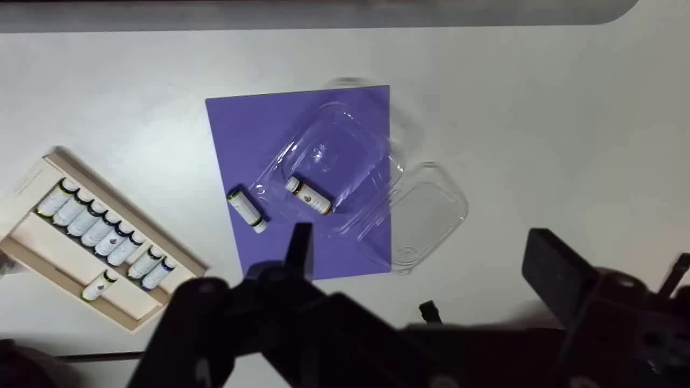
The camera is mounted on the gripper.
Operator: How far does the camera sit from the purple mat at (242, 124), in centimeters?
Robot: Roughly 57.3 centimeters from the viewpoint.
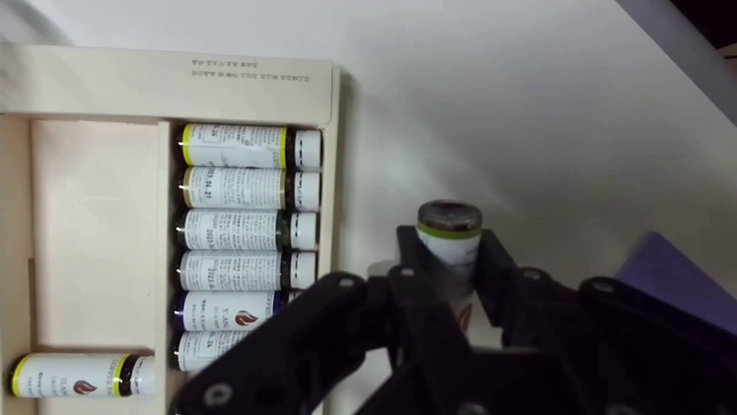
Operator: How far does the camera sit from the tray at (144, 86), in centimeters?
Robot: Roughly 22.7 centimeters from the viewpoint.
